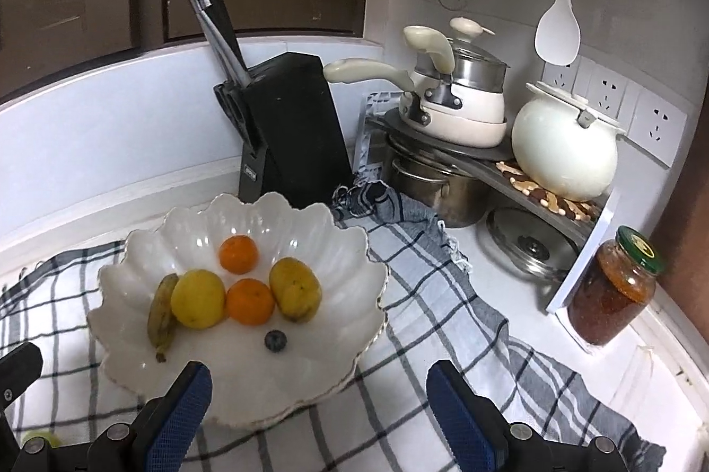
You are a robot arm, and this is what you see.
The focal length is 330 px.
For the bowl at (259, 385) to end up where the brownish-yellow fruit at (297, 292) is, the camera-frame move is 1 inch right, 3 inches up and 2 inches forward.
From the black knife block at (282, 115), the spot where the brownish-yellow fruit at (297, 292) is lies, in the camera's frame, 1 inch right, 8 inches down and 2 inches back.
